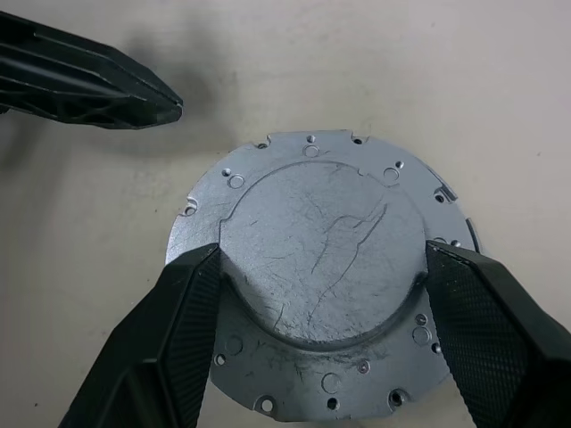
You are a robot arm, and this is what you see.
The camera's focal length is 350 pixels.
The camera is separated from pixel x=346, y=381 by 87 millimetres.
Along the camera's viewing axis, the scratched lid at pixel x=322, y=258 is 96 millimetres out.
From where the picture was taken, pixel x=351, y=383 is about 87 millimetres away.
